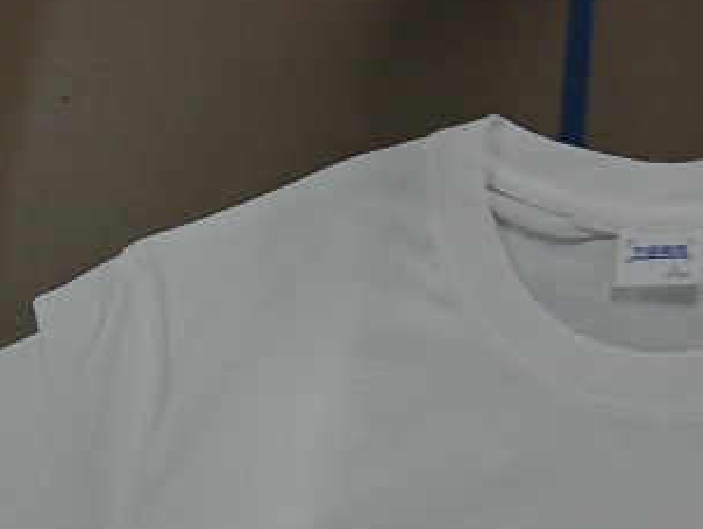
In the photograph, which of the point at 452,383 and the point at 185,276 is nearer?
the point at 452,383

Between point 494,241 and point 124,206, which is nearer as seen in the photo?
point 494,241

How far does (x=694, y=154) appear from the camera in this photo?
0.427 metres

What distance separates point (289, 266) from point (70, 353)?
12.5 cm

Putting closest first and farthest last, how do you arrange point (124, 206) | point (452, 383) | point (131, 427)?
point (452, 383), point (131, 427), point (124, 206)

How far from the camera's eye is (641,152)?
1.430 ft

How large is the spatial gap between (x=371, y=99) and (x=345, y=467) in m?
0.168

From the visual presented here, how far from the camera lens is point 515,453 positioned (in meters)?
0.416

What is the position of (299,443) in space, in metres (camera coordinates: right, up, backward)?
(-0.022, -0.076, -0.454)

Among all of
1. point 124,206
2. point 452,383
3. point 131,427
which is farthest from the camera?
point 124,206

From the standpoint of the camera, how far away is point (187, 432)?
478 millimetres

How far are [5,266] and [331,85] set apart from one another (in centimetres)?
20.1

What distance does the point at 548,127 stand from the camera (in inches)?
17.95

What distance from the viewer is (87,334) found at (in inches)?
20.50

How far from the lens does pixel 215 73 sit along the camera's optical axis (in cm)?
54.0

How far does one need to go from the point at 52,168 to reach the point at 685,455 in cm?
34.8

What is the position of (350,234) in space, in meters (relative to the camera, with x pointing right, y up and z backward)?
(-0.001, 0.013, -0.477)

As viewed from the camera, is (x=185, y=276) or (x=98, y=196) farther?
(x=98, y=196)

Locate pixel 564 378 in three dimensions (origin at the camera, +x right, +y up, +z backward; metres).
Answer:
(0.079, -0.043, -0.417)

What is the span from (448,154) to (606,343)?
10.6 cm

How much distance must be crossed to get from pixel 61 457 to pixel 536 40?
28.8 cm

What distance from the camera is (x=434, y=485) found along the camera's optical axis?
42.4cm

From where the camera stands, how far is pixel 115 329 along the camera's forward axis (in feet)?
1.685
